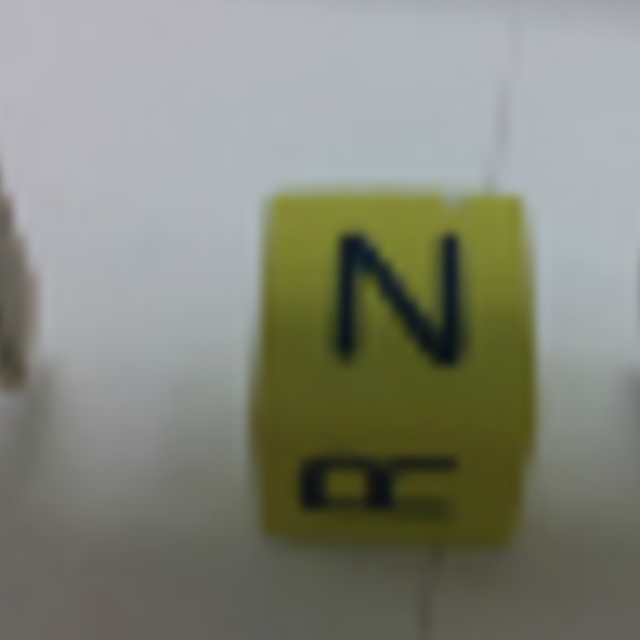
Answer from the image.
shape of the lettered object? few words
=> Cube-like, slightly rounded edges
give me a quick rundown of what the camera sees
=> A yellow block with a dark N on one face and a sideways R on the face below sits on a pale surface with a thin dark line running across it. A greyish-brown object is partly cut off at the left edge. The image is quite blurry.
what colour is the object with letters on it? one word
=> Yellow
What's the spatial distance between the yellow block at (385, 372) and point (241, 280)?
=> Looks like 60 mm.
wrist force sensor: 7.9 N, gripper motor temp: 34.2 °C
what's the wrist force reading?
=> The wrist force sensor reads 7.9 N.
